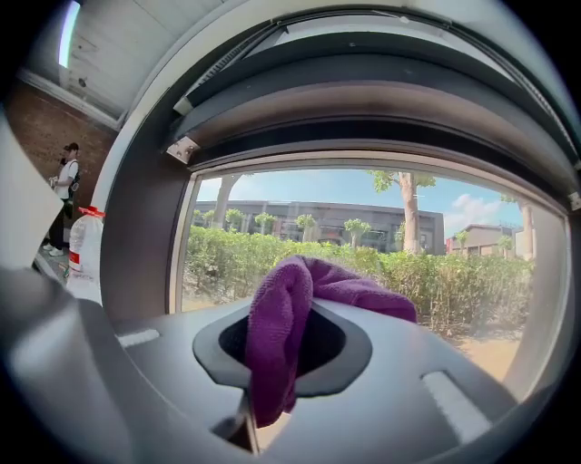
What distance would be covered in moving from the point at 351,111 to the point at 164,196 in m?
0.30

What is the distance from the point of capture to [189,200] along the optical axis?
0.744ft

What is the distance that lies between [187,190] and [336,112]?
272 millimetres

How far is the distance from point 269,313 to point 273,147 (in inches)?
6.42

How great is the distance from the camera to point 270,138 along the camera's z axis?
14.9 cm

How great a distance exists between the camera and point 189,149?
191 millimetres

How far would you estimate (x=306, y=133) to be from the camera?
0.436 ft

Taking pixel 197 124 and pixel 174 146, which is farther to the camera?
pixel 174 146

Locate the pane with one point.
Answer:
[363,240]

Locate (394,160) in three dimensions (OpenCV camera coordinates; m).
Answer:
(0.115, -0.073, 0.119)

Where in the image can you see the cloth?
(295, 322)

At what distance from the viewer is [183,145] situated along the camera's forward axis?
179 millimetres

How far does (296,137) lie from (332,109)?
5.1 cm

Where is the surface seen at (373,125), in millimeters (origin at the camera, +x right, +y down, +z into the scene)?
(86, -104, 107)

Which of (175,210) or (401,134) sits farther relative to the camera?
(175,210)

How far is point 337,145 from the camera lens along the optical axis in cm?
12.5

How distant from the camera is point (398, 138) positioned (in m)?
0.10

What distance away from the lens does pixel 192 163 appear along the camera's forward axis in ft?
0.66
